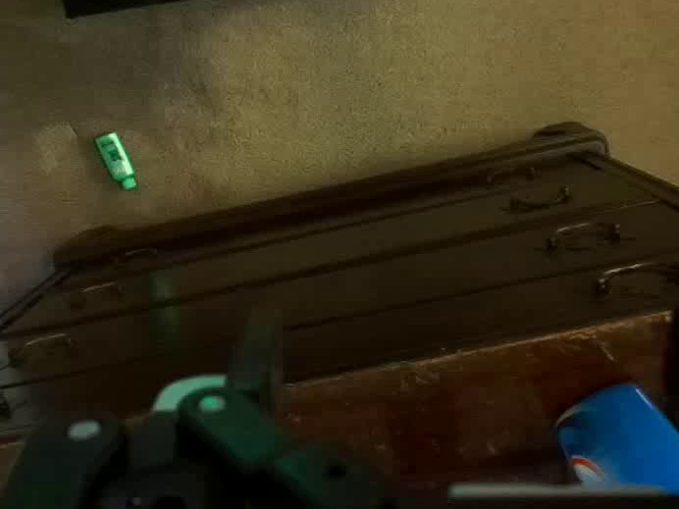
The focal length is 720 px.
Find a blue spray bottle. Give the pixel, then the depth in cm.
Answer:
(637,448), 43.0 cm

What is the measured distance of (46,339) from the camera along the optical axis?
0.780 m

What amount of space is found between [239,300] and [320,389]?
0.272m

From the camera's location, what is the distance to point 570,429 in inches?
18.91

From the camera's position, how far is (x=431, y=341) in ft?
1.731

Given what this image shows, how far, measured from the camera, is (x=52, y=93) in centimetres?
120.0

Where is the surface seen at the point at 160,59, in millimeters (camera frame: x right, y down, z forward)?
(-294, -321, 1177)

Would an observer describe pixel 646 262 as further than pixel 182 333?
No

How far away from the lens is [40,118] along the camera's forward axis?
121.2 cm

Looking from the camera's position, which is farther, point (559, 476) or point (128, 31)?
point (128, 31)

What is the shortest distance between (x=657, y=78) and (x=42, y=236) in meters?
1.084

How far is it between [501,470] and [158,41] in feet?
3.017

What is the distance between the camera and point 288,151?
3.978 ft

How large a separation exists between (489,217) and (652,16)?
576 millimetres

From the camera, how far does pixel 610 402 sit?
1.543 feet

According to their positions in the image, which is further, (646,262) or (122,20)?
(122,20)

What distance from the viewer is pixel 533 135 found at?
120.4 cm

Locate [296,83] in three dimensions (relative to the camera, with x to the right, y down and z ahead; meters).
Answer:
(-0.070, -0.282, 1.182)
